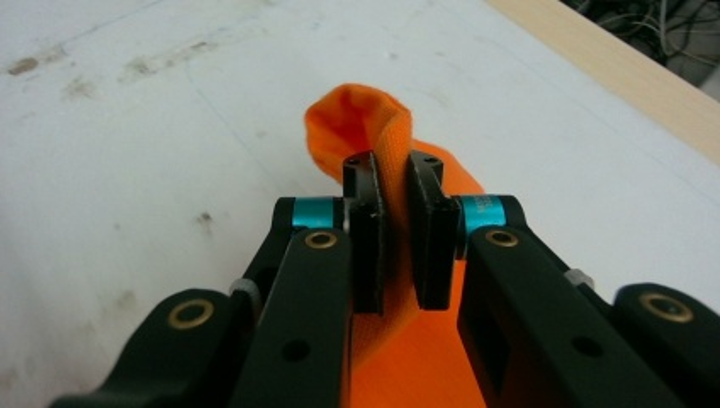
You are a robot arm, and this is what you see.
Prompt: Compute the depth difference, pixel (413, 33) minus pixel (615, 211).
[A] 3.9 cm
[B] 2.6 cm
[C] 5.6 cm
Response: C

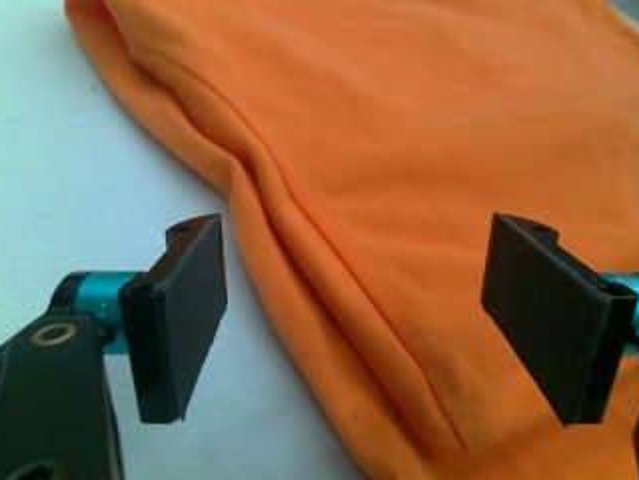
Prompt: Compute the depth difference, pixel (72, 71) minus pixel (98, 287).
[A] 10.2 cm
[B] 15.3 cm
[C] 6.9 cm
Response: A

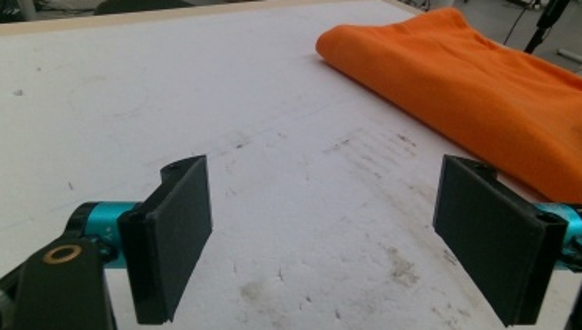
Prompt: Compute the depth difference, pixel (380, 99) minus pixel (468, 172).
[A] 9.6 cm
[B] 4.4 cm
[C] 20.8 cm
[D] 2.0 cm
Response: C

